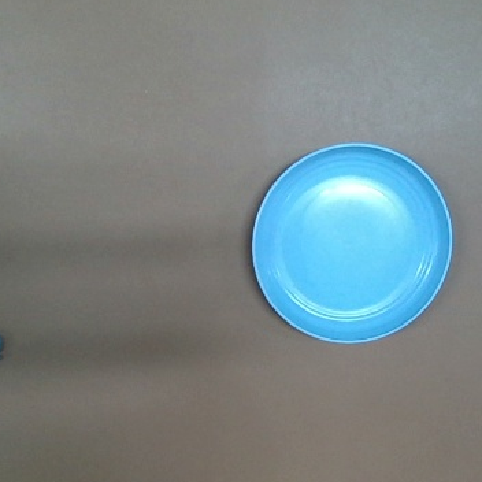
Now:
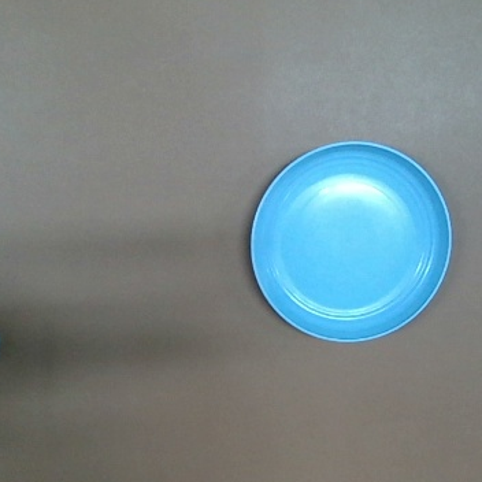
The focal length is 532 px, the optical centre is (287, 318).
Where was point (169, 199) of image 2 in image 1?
[170, 200]
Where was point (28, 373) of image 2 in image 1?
[29, 374]
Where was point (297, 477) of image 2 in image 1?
[298, 478]
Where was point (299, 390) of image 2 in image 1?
[300, 391]
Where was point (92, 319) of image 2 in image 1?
[93, 320]
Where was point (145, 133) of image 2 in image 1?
[147, 135]
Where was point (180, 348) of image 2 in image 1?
[181, 349]
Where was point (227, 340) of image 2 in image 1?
[229, 341]
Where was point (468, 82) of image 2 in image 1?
[469, 84]
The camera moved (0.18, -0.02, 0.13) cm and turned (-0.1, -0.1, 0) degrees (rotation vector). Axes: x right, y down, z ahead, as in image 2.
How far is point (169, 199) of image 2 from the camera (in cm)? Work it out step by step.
Match in image 1: (170, 200)
Lens distortion: small
Corrected for the turn = (170, 200) rotated by (0.1, 0.1, 0) degrees = (171, 199)
Shift in x = 171 - 169 = 2 px, too small to triangulate
Estimated depth ~ 52.5 cm
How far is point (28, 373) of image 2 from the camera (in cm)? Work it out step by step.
Match in image 1: (29, 374)
Lens distortion: small
Corrected for the turn = (29, 374) rotated by (0.1, 0.1, 0) degrees = (30, 373)
Shift in x = 30 - 28 = 2 px, too small to triangulate
Estimated depth ~ 57.5 cm
